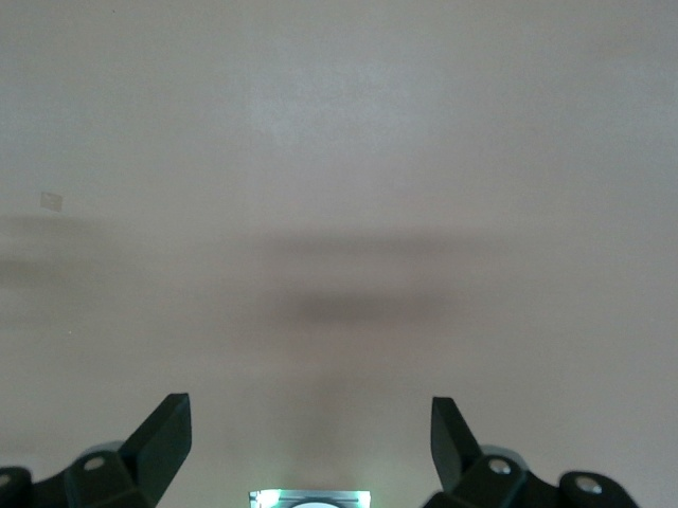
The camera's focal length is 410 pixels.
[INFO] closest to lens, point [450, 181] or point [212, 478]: Point [450, 181].
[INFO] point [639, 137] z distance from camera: 533 millimetres.
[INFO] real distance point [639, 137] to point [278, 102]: 475 millimetres.
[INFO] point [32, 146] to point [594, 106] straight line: 743 millimetres.
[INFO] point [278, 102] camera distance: 528 millimetres.
